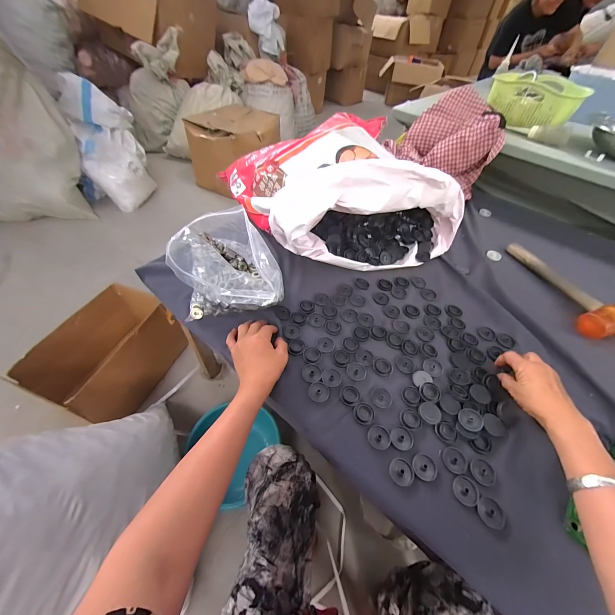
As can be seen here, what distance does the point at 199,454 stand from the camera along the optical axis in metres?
0.323

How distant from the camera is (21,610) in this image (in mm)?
348

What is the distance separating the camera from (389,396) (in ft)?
1.468

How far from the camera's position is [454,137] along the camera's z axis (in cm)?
73.9

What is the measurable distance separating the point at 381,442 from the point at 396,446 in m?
0.022

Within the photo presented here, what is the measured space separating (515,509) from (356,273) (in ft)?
1.535

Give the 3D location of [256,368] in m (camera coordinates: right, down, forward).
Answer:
(-0.078, 0.094, 0.417)

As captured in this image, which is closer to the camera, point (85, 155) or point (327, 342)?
point (327, 342)

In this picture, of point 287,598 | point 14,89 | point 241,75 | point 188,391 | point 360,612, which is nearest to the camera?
point 287,598

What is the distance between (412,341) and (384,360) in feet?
0.245

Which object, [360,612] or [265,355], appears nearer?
[265,355]

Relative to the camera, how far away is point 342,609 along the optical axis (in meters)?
0.619

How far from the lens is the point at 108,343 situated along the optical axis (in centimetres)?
92.9

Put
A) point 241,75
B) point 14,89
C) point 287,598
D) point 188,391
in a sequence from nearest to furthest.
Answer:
1. point 287,598
2. point 188,391
3. point 14,89
4. point 241,75

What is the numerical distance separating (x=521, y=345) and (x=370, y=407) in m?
0.343

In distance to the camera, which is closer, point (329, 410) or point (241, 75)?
point (329, 410)

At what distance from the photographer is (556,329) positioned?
562 millimetres

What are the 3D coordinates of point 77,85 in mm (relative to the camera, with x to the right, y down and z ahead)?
(-1417, -1368, 1679)

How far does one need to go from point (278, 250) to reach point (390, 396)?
1.366 feet

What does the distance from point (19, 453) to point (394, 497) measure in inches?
23.60

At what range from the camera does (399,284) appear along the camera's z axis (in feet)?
2.025

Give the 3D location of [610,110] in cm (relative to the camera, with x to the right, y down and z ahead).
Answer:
(99.0, -64.5, 88.8)

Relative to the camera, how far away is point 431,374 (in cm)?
47.9
